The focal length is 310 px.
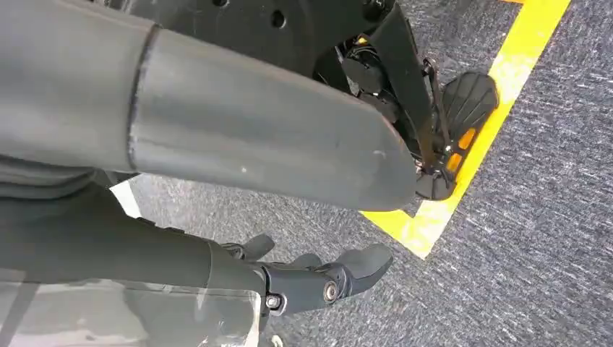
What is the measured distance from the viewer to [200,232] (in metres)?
0.85

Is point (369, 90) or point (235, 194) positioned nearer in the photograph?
point (369, 90)

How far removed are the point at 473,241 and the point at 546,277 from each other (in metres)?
0.07

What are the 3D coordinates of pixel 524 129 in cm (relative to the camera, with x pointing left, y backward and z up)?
(-23.1, -32.9, 4.9)

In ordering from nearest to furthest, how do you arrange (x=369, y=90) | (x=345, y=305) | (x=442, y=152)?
(x=369, y=90)
(x=442, y=152)
(x=345, y=305)

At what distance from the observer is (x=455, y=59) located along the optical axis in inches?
14.93

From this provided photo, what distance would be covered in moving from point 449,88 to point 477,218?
0.16 m

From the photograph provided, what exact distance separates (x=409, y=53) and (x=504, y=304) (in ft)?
0.93

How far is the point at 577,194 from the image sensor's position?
0.30 meters

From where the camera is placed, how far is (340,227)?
0.51 m

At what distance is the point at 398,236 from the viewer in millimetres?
434

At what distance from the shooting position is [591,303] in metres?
0.28

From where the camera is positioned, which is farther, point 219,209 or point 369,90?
point 219,209

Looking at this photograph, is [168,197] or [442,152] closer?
[442,152]

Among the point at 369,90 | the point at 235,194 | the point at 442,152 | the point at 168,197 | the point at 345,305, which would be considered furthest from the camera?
the point at 168,197

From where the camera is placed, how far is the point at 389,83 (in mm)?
253

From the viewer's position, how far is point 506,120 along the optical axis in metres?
0.34

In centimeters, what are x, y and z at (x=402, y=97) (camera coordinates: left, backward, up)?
(-8.2, -26.6, 6.7)

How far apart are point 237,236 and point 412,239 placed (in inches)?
16.83

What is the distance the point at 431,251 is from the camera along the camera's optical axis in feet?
1.30

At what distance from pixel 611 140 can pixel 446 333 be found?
26.3 centimetres

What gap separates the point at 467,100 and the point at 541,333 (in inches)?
9.97

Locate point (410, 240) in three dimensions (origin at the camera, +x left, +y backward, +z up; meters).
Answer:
(-0.141, -0.420, -0.087)
